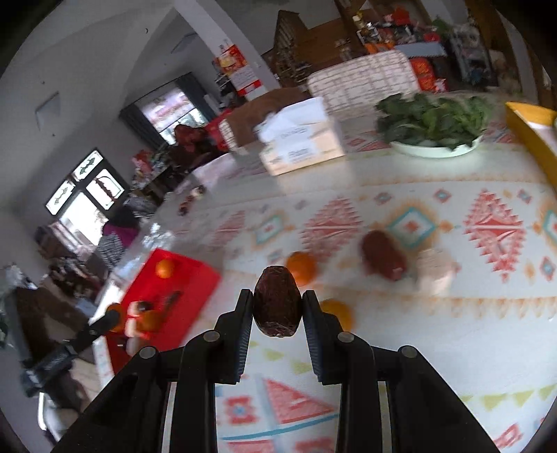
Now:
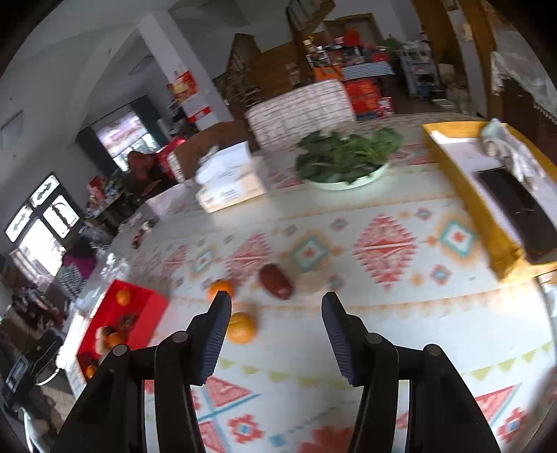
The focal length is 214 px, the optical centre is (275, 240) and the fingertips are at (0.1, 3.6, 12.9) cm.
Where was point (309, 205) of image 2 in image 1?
[400, 171]
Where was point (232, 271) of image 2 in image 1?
[310, 242]
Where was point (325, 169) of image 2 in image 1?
[415, 133]
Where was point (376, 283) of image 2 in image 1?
[494, 271]
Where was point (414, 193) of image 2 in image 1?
[510, 173]
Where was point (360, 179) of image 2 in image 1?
[459, 147]
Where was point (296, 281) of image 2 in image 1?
[408, 260]
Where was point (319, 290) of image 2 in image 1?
[441, 273]
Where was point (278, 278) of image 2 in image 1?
[389, 253]
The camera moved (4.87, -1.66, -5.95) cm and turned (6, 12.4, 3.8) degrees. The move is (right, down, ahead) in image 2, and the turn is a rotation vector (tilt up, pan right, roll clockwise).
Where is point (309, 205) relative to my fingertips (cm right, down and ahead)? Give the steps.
In image 1: (400, 171)
Lens distortion: too large to triangulate
Estimated depth ~ 32.4 cm
Right of the camera ~ 5.3 cm
Down from the camera ~ -5.4 cm
From the fingertips = (right, down, depth) - fingertips = (5.3, -5.4, 32.4) - (0.1, 3.6, 12.9) = (5.2, -9.0, 19.5) cm
Would closing now pinch that exact spot? no
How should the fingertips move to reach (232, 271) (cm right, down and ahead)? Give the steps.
In image 1: (310, 242)
Lens distortion: small
With the camera's turn undone = (310, 242) rotated by (-6, -12.4, -3.8) degrees = (264, 264)
Shift in x = 264 - 232 = 32 px
Pixels from centre = 264 - 275 = -11 px
Depth = (focal length * move right - pixels from centre * move ahead) / shift = (214 * 4.87 - (-11) * (-5.95)) / 32 = (1042.18 - 65.45) / 32 = 976.73 / 32 = 30.5 cm
Right of the camera ~ -6.3 cm
Down from the camera ~ 4.4 cm
From the fingertips = (right, down, depth) - fingertips = (-6.3, 4.4, 30.5) - (0.1, 3.6, 12.9) = (-6.4, 0.8, 17.6) cm
Would closing now pinch that exact spot? no
